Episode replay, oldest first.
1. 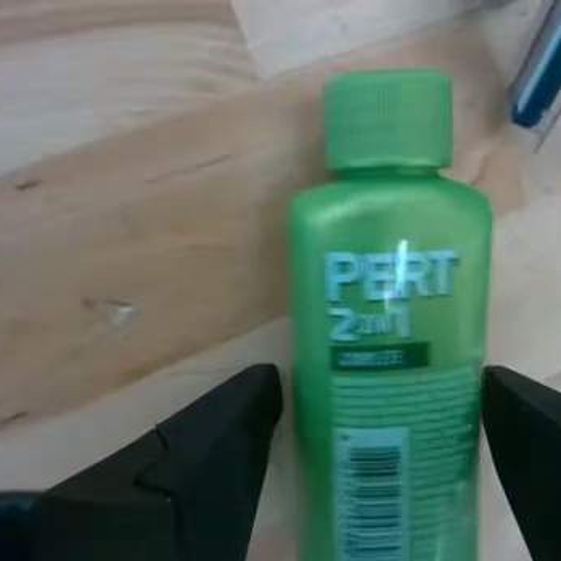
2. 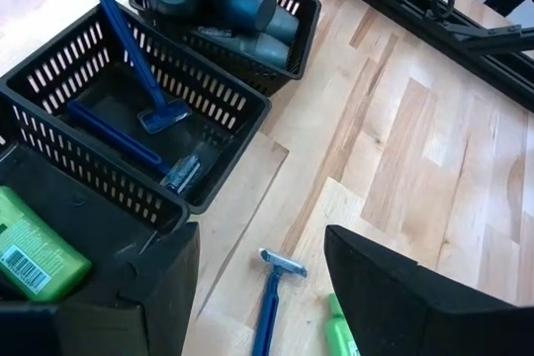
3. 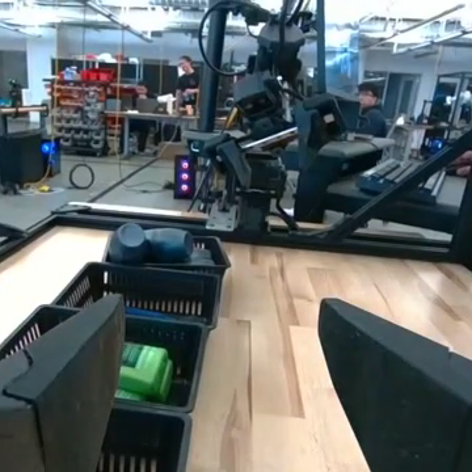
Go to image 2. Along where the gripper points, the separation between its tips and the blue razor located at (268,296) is 108 mm.
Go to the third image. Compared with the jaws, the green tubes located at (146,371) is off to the left.
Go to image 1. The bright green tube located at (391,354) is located 31 mm from the end effector's fingertips.
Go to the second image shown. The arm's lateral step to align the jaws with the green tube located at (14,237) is 146 mm to the left.
